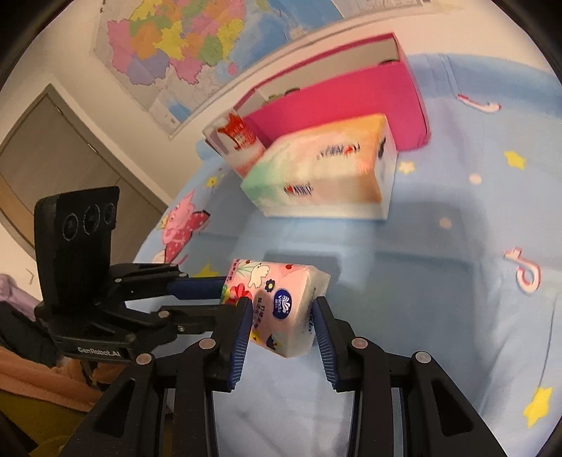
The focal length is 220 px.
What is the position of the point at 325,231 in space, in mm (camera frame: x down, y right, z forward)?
(-13, 35, 179)

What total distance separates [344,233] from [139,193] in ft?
5.026

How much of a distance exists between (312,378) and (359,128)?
18.1 centimetres

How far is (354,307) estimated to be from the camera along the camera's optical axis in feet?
0.422

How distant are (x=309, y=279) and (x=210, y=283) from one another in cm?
8.6

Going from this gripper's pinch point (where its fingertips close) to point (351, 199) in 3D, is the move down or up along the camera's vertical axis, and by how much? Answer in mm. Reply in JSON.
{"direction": "up", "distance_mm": 70}

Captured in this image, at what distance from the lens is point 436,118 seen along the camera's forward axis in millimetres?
173

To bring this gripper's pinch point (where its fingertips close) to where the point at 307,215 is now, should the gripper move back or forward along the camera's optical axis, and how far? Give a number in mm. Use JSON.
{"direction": "forward", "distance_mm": 61}

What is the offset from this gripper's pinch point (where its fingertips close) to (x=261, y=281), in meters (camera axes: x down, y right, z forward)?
(-0.015, -0.014, 0.005)

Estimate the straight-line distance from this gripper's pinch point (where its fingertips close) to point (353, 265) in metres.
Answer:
0.057

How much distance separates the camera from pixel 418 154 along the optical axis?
166 mm

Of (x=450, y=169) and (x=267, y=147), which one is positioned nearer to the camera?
(x=450, y=169)

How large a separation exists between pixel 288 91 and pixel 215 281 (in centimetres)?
29.7

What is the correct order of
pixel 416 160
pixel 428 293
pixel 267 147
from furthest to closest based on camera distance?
1. pixel 267 147
2. pixel 416 160
3. pixel 428 293

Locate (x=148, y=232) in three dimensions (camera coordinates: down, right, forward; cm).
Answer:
(-10.3, -94.5, 130.9)

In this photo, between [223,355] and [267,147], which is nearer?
[223,355]

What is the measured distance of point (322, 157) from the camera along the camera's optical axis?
144 mm

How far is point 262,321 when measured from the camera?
0.125 metres

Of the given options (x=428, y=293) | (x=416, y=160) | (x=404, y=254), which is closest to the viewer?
(x=428, y=293)

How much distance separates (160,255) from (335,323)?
37.6 cm

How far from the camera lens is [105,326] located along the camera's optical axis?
8.9cm

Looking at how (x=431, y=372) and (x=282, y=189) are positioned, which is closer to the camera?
(x=431, y=372)

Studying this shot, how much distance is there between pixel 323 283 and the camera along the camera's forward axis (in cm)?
12.5

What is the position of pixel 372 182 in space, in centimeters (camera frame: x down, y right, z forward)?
(-4.0, 5.7, 12.4)

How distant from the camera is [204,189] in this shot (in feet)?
1.408

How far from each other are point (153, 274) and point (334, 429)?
177 millimetres

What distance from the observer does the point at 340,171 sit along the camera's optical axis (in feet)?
0.428
